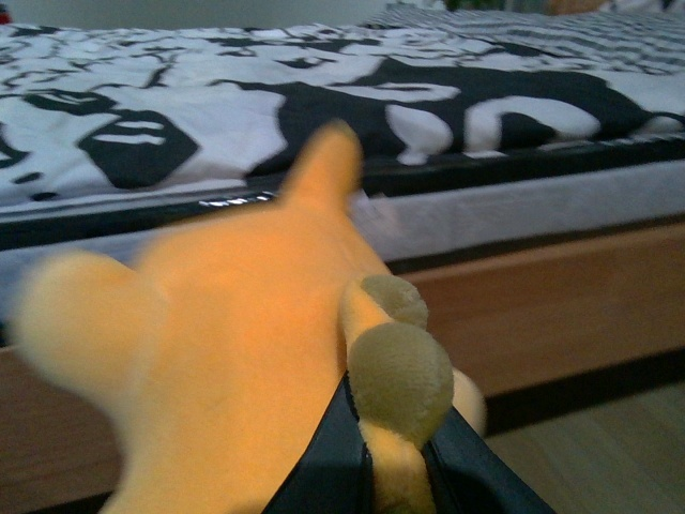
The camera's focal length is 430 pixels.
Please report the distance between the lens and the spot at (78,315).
14.0 centimeters.
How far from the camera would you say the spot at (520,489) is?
6.1 centimeters.
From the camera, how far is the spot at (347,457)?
6.4 centimeters.
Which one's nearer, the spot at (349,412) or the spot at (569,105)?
The spot at (349,412).
